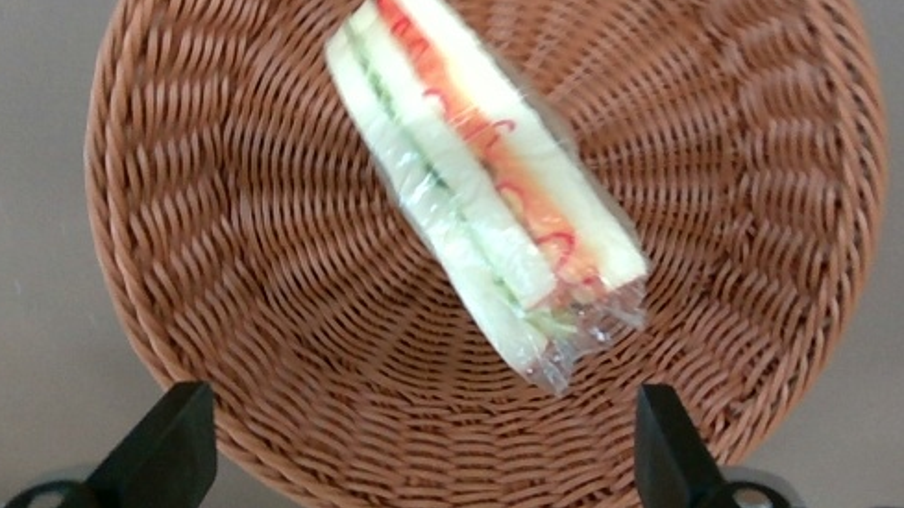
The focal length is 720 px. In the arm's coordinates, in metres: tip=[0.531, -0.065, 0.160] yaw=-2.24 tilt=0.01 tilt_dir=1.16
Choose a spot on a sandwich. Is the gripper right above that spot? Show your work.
Sandwich: at (479, 174)
Going straight down, the gripper lands at: (457, 222)
Offset right in the image ≈ 0.010 m
Offset up in the image ≈ 0.040 m
Image right, in the arm's axes = (cos(yaw), sin(yaw)) = (cos(-2.24), sin(-2.24)) = (-0.620, -0.784)
Image up, in the arm's axes = (-sin(yaw), cos(yaw)) = (0.784, -0.620)
Move = offset right × image right + offset up × image up = 0.010 × (-0.620, -0.784) + 0.040 × (0.784, -0.620) = (0.025, -0.033) m
Target = tip + move = (0.531, -0.065) + (0.025, -0.033) = (0.556, -0.098) m
Length of the move = √(0.025² + (-0.033)²) = 0.041 m
Lined up (within 0.02 m)? 0.041 ≥ 0.02, so no
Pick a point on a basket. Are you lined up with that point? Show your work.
Basket: at (219, 80)
Going straight down, the gripper lands at: (457, 222)
Offset right in the image ≈ -0.095 m
Offset up in the image ≈ 0.065 m
Image right, in the arm's axes = (cos(yaw), sin(yaw)) = (cos(-2.24), sin(-2.24)) = (-0.620, -0.784)
Image up, in the arm's axes = (-sin(yaw), cos(yaw)) = (0.784, -0.620)
Move = offset right × image right + offset up × image up = -0.095 × (-0.620, -0.784) + 0.065 × (0.784, -0.620) = (0.110, 0.034) m
Target = tip + move = (0.531, -0.065) + (0.110, 0.034) = (0.641, -0.031) m
Length of the move = √(0.110² + 0.034²) = 0.115 m
Lined up (within 0.02 m)? 0.115 ≥ 0.02, so no
